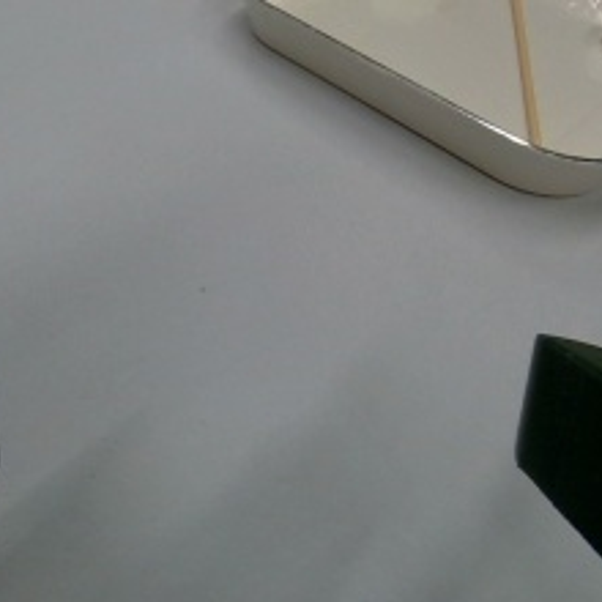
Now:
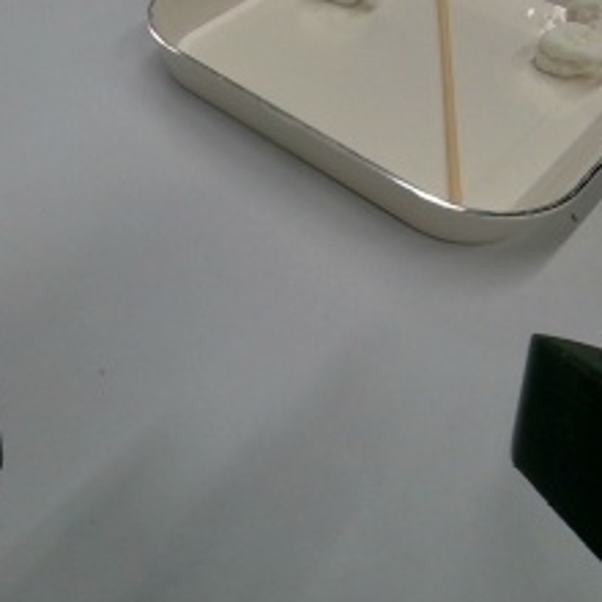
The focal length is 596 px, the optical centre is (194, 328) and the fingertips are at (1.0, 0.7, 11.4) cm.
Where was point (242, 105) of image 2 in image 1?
[331, 58]
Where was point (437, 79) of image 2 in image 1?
[512, 49]
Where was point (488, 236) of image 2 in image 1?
[572, 188]
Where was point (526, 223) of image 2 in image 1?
out of view
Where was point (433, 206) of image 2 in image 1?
[520, 149]
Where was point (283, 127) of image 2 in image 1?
[373, 77]
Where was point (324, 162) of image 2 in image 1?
[409, 112]
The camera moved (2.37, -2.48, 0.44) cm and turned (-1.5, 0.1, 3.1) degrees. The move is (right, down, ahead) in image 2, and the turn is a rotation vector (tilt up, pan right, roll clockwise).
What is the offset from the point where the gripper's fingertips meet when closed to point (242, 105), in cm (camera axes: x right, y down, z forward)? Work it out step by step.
Same point in image 1: (331, 58)
Lens distortion: small
With the camera's turn undone = (331, 58) rotated by (1.5, -0.1, -3.1) degrees = (316, 32)
Shift in x = 316 − 242 = 74 px
Pixels from centre = 316 − 194 = 122 px
Depth = (focal length × move right − pixels from centre × move ahead) ÷ shift = (596 × 2.37 − 122 × 0.44) ÷ 74 = (1412.52 − 53.68) ÷ 74 = 1358.84 ÷ 74 = 18.4 cm
Right of the camera = (x − centre x) × depth ÷ focal length = (242 − 194) × 18.4 ÷ 596 = 1.5 cm
Down from the camera = (y − centre y) × depth ÷ focal length = (105 − 328) × 18.4 ÷ 596 = -6.9 cm
From the fingertips = (right, down, depth) − fingertips = (1.5, -6.9, 18.4) − (1.0, 0.7, 11.4) = (0.5, -7.6, 7.0) cm
Between the fingers? no
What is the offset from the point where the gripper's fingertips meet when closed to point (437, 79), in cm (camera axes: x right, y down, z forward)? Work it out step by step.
Same point in image 1: (512, 49)
Lens distortion: small
With the camera's turn undone = (512, 49) rotated by (1.5, -0.1, -3.1) degrees = (499, 13)
Shift in y = 13 − 79 = -66 px
Pixels from centre = 13 − 328 = -315 px
Depth = (focal length × move down − pixels from centre × move ahead) ÷ shift = (596 × (-2.48) − (-315) × 0.44) ÷ (-66) = (-1478.08 − (-138.6)) ÷ (-66) = -1339.48 ÷ (-66) = 20.3 cm
Right of the camera = (x − centre x) × depth ÷ focal length = (437 − 194) × 20.3 ÷ 596 = 8.3 cm
Down from the camera = (y − centre y) × depth ÷ focal length = (79 − 328) × 20.3 ÷ 596 = -8.5 cm
From the fingertips = (right, down, depth) − fingertips = (8.3, -8.5, 20.3) − (1.0, 0.7, 11.4) = (7.3, -9.2, 8.9) cm
Between the fingers? no
